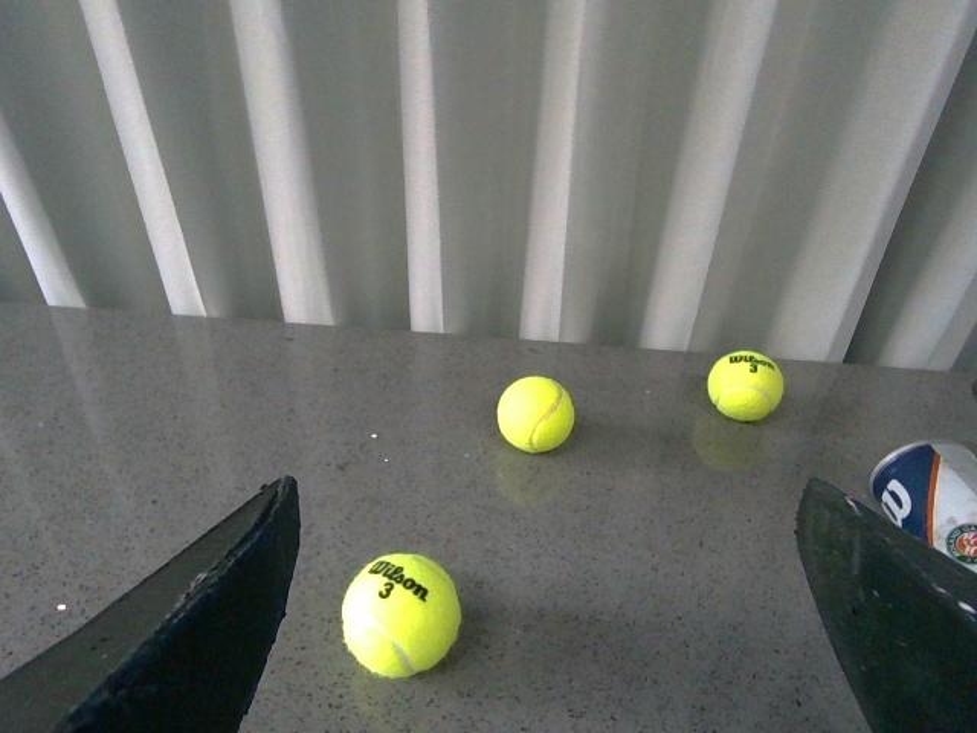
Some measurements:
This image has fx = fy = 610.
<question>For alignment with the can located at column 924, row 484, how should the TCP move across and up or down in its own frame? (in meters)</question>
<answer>You'd move 0.294 meters to the right and 0.205 meters down.</answer>
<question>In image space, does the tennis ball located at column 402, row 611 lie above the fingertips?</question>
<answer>No.</answer>
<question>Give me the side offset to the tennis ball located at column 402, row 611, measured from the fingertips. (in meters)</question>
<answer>Something like 0.055 meters to the left.</answer>
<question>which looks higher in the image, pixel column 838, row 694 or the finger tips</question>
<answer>The finger tips are higher in the image.</answer>
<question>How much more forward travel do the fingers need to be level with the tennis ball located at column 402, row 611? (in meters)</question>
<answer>Close to 0.144 meters.</answer>
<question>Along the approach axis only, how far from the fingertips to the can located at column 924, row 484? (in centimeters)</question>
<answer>24.6 centimeters in the pointing direction.</answer>
